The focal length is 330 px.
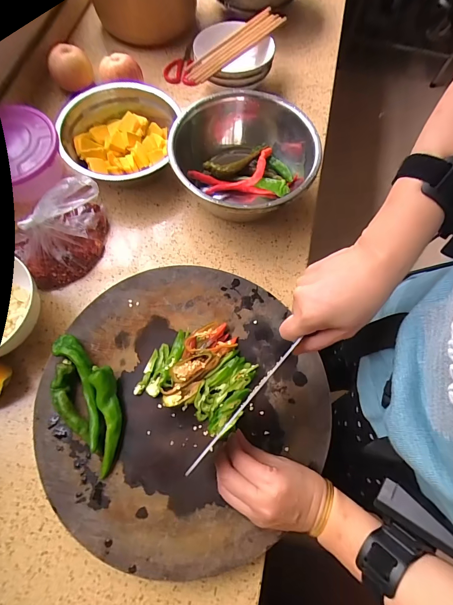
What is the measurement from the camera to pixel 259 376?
17.17 inches

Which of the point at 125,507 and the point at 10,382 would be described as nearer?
the point at 125,507

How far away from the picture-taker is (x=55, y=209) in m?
0.455

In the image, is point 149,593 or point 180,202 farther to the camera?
point 180,202

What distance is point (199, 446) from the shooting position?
408mm

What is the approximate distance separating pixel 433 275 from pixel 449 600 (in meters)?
0.290

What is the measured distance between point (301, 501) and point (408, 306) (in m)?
0.235

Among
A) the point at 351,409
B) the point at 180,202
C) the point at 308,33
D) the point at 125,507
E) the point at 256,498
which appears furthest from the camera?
the point at 308,33

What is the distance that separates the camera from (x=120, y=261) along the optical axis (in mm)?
544

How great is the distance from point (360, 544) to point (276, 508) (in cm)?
8.0

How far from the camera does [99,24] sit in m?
0.736

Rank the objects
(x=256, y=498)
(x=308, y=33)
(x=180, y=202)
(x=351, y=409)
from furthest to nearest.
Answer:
(x=308, y=33) > (x=180, y=202) > (x=351, y=409) > (x=256, y=498)

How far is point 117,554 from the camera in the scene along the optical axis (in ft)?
1.208

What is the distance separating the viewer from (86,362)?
0.416 m

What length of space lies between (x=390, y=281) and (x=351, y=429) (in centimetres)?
23.0

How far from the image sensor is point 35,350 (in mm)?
487

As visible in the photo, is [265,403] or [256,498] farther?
[265,403]

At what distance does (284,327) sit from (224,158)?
414mm

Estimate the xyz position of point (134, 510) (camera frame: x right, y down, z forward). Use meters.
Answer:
(-0.106, 0.239, 0.381)

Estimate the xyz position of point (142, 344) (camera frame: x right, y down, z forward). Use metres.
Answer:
(-0.114, 0.057, 0.450)

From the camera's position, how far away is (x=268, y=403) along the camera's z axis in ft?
1.405

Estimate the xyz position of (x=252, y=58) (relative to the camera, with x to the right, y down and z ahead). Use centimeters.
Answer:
(5.1, -47.2, 64.4)

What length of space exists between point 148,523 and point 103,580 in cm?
9.7
